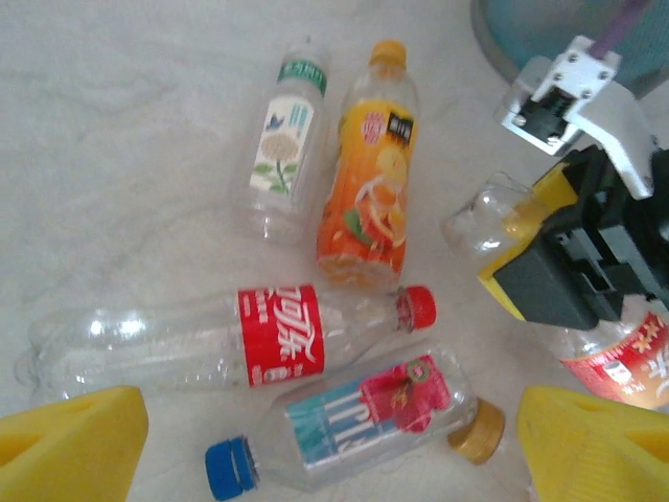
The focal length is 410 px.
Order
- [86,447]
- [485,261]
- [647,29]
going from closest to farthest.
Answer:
[86,447]
[485,261]
[647,29]

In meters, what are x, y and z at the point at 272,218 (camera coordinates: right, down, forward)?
(-0.037, -0.023, 0.272)

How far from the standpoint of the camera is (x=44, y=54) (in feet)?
1.07

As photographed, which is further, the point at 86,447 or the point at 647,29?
the point at 647,29

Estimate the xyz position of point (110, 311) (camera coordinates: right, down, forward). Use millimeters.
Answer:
(-147, 40, 275)

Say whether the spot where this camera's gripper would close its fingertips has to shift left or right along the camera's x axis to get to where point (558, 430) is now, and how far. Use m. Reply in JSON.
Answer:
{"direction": "right", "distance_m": 0.043}

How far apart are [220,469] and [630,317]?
22.6cm

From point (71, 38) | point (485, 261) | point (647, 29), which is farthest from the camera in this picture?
point (71, 38)

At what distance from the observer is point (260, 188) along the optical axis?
0.26m

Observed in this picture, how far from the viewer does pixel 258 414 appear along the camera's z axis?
0.27m

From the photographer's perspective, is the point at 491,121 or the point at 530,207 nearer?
the point at 530,207

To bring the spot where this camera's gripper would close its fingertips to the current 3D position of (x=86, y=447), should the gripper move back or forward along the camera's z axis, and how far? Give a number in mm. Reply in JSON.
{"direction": "back", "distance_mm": 21}

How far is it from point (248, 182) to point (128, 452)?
0.649ft

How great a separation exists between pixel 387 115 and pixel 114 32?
0.810 ft

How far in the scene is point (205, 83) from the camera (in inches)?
13.66

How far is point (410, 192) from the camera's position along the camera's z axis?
0.35m

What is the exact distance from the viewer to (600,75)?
0.17m

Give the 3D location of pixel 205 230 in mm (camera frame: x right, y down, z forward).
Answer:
(-92, -16, 306)

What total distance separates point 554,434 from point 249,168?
229 mm

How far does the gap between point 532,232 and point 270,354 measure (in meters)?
0.16

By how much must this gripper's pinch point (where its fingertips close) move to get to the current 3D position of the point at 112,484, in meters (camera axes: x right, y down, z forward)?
(-0.043, 0.010, -0.013)

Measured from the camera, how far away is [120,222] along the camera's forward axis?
0.30 meters

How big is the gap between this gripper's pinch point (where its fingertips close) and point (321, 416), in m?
0.15

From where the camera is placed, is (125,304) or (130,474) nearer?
(130,474)

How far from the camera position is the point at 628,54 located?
335 mm

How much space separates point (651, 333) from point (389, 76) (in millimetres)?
241

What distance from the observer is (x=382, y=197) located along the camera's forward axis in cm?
27.2
